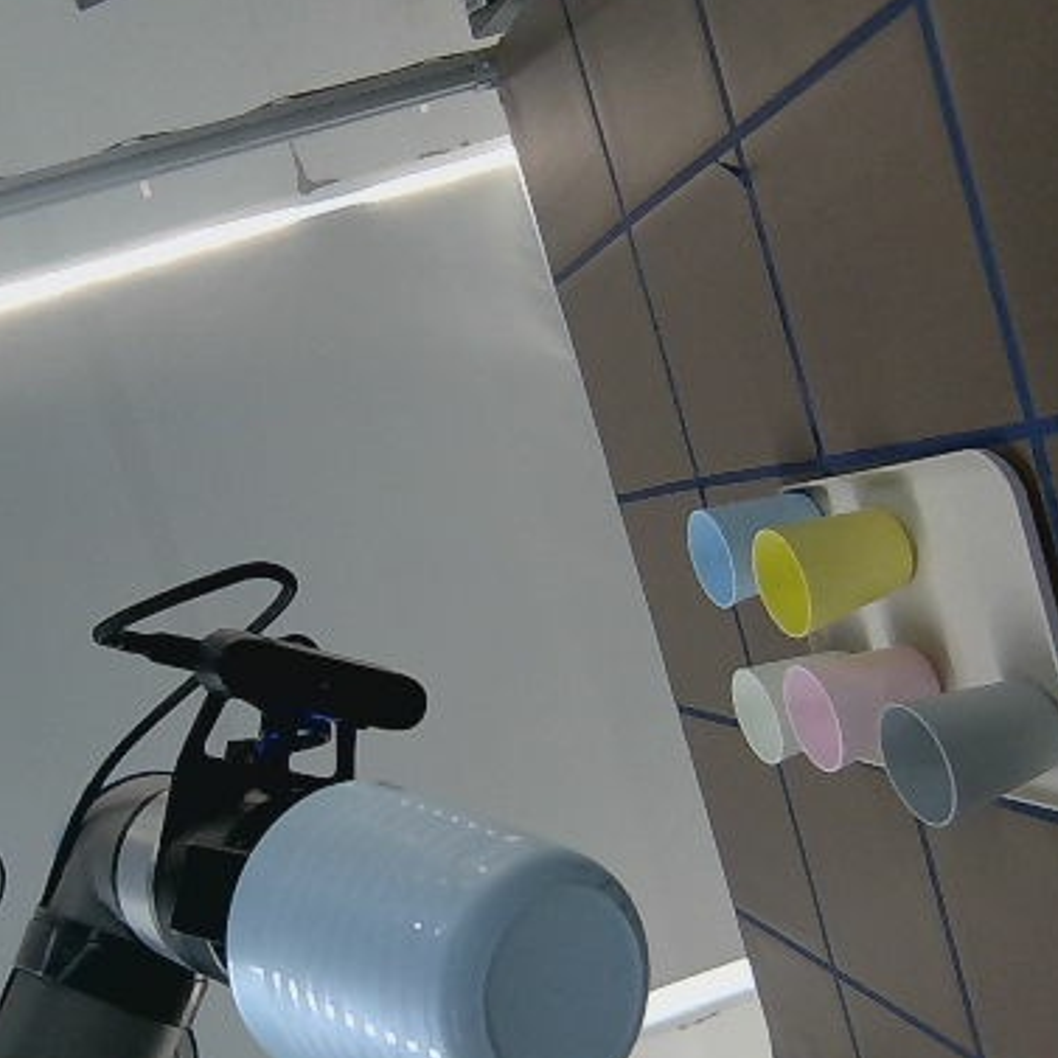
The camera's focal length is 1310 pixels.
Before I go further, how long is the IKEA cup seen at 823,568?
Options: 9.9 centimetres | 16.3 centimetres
9.9 centimetres

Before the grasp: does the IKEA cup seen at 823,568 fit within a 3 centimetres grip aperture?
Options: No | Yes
No

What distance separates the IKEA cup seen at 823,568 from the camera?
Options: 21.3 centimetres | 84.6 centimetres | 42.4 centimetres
84.6 centimetres

